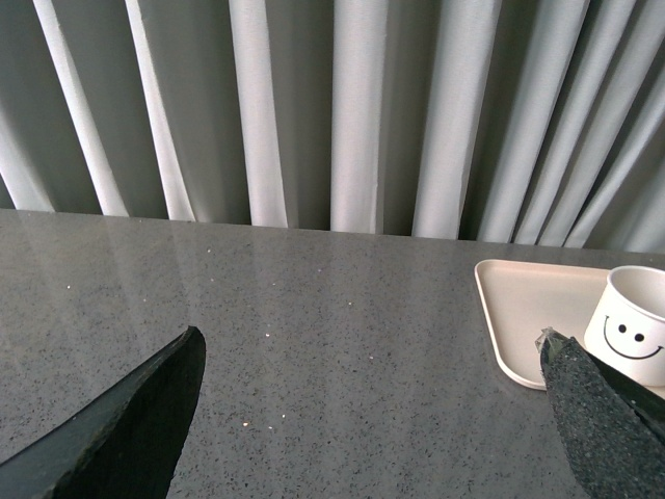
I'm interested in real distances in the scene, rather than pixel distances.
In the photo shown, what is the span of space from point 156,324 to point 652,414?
475mm

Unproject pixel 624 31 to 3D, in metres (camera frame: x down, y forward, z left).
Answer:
(-0.255, 0.468, -0.334)

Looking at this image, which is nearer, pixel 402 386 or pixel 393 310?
pixel 402 386

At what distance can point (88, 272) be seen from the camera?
557 millimetres

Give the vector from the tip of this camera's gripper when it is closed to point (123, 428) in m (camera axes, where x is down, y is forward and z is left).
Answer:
(0.007, -0.034, 0.043)

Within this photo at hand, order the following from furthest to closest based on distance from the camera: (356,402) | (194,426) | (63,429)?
(356,402)
(194,426)
(63,429)

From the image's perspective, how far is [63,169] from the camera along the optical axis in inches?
27.32

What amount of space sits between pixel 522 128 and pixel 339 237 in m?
0.30

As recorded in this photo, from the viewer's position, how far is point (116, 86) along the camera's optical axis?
0.59 metres

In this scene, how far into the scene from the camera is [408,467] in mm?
330

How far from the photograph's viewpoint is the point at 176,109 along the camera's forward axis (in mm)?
564

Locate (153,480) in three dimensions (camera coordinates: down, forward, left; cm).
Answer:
(4.3, 7.8, 3.4)

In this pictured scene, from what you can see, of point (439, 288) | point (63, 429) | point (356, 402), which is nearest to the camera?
point (63, 429)

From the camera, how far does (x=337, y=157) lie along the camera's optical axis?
0.60 metres

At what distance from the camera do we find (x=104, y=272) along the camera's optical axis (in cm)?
55.7

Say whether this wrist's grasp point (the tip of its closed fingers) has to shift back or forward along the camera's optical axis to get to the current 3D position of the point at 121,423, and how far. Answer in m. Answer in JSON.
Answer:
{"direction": "back", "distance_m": 0.034}

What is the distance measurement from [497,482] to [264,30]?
1.714 feet

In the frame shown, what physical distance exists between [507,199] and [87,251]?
24.49 inches

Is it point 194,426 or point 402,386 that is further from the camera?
point 402,386

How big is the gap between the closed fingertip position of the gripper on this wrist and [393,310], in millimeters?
404

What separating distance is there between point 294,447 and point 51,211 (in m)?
0.63

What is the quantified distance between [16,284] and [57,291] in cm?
6.7

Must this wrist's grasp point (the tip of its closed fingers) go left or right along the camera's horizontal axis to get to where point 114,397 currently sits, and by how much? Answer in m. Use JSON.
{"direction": "left", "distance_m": 0.047}

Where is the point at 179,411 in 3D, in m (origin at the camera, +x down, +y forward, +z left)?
(0.032, 0.086, 0.032)

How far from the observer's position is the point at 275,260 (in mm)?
591

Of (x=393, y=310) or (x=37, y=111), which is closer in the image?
(x=393, y=310)

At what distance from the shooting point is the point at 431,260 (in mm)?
599
